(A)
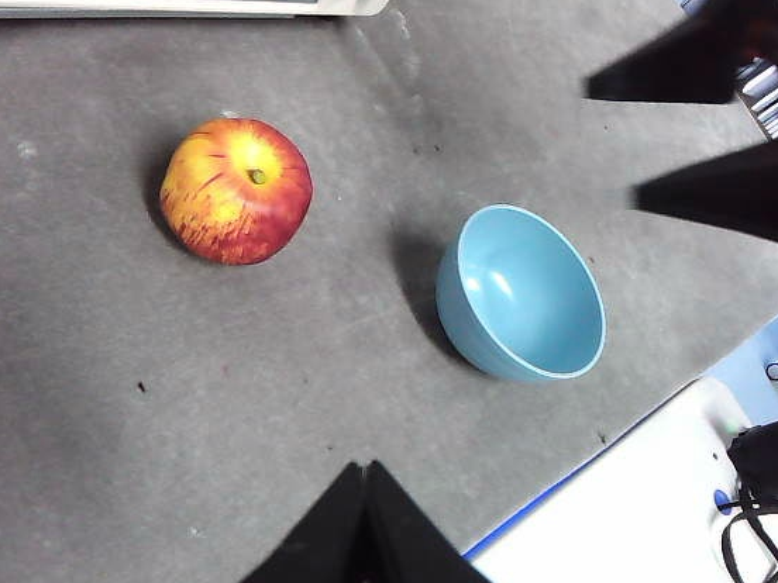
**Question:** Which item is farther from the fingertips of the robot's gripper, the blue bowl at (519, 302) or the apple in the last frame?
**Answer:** The blue bowl.

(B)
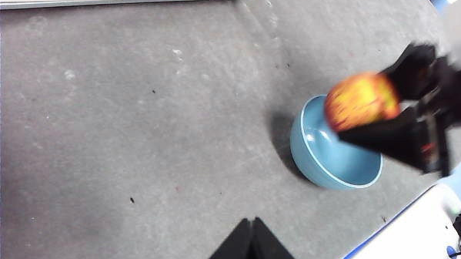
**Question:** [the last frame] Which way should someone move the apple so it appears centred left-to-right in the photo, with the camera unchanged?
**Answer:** Left.

